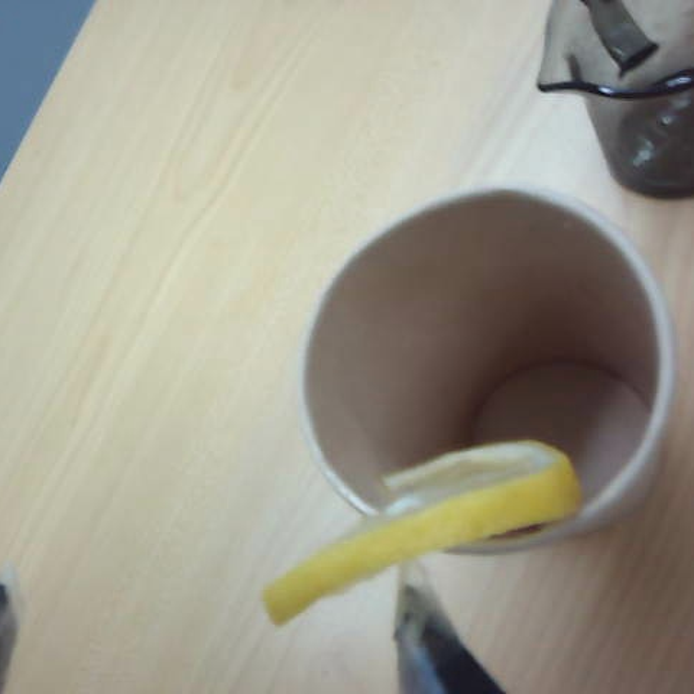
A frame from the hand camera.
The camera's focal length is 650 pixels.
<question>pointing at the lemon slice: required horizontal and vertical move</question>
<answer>4.1 cm to the right, 1.0 cm up</answer>
